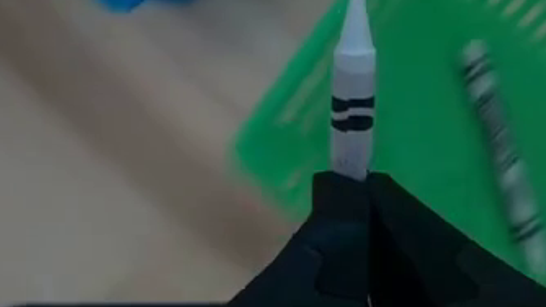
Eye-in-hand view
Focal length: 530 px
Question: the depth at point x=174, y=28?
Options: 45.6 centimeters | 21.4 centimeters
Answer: 21.4 centimeters

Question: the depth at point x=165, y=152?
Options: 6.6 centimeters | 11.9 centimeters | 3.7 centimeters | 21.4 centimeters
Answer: 21.4 centimeters

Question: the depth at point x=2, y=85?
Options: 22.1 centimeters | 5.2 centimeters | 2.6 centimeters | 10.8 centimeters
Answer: 22.1 centimeters

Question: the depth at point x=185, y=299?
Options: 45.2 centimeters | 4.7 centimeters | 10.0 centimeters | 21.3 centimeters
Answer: 21.3 centimeters

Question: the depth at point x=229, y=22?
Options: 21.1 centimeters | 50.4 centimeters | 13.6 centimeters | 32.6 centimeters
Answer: 21.1 centimeters

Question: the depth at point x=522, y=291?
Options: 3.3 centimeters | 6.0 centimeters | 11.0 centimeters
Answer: 6.0 centimeters

